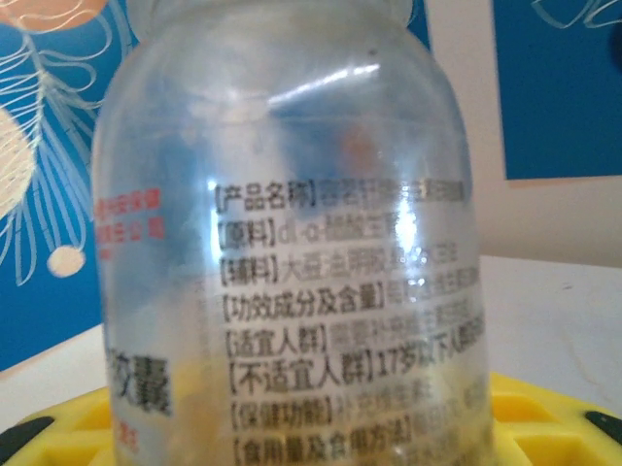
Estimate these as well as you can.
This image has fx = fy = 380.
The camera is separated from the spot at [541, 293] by 544 millimetres.
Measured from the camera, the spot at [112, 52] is 462 millimetres away.
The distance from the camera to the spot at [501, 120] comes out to 662 millimetres.
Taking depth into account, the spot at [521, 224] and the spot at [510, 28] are 331 millimetres apart.
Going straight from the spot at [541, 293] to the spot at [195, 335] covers 608 millimetres.
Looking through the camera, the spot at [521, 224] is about 691 millimetres away.
